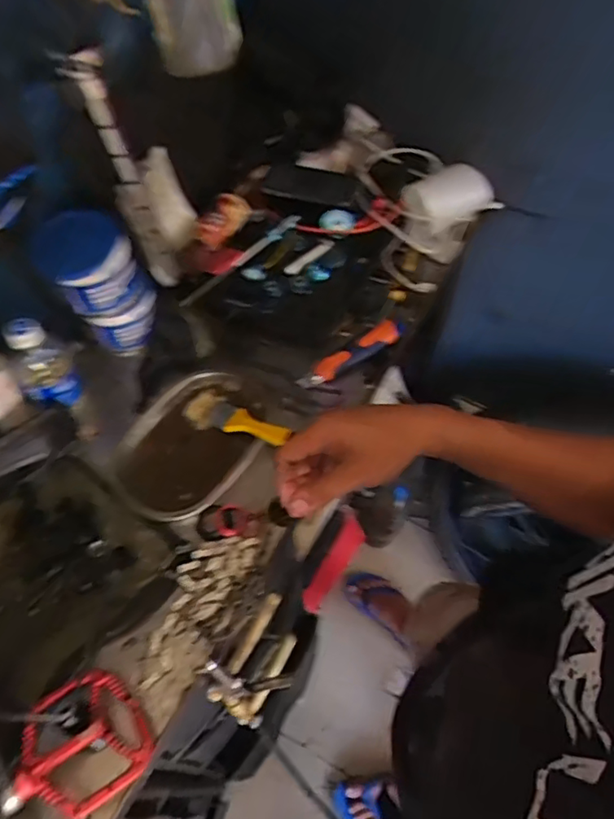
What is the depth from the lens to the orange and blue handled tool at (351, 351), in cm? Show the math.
Opposite edges: (302, 386), (401, 324)
Actual span across the view ≈ 16.0 cm
Span in pixels = √((401 − 302)² + (386 − 324)²) = 117 px
Focal length ≈ 590 px
Distance = focal length × actual span ÷ span in pixels = 590 × 16.0 ÷ 117 = 80.7 cm
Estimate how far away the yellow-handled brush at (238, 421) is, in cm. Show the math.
Opposite edges: (191, 398), (280, 446)
Actual span across the view ≈ 12.8 cm
Span in pixels = √((280 − 191)² + (446 − 398)²) = 101 px
Distance = focal length × actual span ÷ span in pixels = 590 × 12.8 ÷ 101 = 74.8 cm
